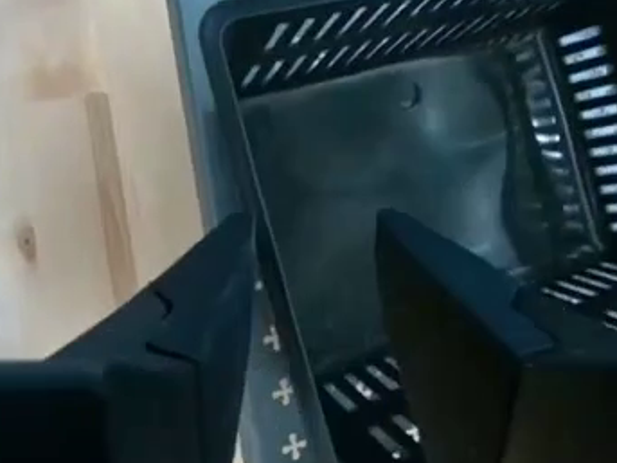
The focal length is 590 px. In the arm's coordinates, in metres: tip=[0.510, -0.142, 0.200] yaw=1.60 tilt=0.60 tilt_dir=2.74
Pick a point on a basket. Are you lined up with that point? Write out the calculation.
Basket: at (491, 130)
Going straight down, the gripper lands at: (185, 250)
Offset right in the picture ≈ 0.092 m
Offset up in the picture ≈ 0.042 m
Picture right, in the arm's axes = (cos(yaw), sin(yaw)) = (cos(1.60), sin(1.60)) = (-0.029, 1.000)
Picture up, in the arm's axes = (-sin(yaw), cos(yaw)) = (-1.000, -0.029)
Move = offset right * picture right + offset up * picture up = 0.092 * (-0.029, 1.000) + 0.042 * (-1.000, -0.029) = (-0.045, 0.091) m
Goal = tip + move = (0.510, -0.142) + (-0.045, 0.091) = (0.465, -0.051) m
Distance to move = sqrt((-0.045)^2 + 0.091^2) = 0.102 m
Lined up (within 0.02 m)? 0.102 >= 0.02, so no
